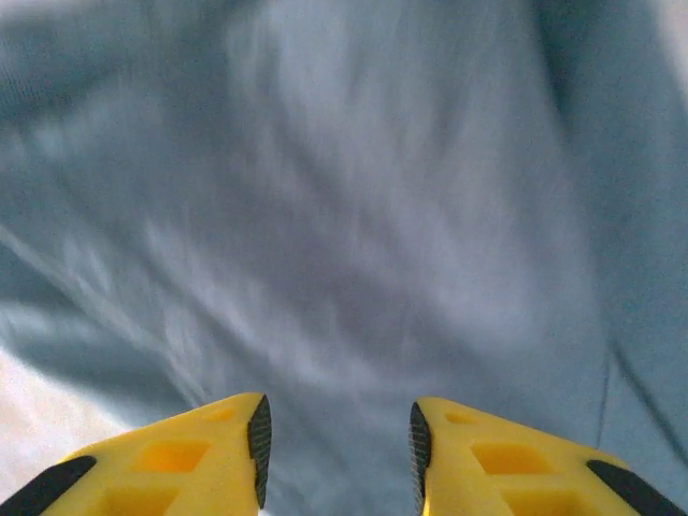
In the gripper's forward direction, the gap from the tips to the grey cloth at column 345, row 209 measures 76 mm.
Relative to where the gripper currently aims, the grey cloth lies 2 mm right and 22 mm up.
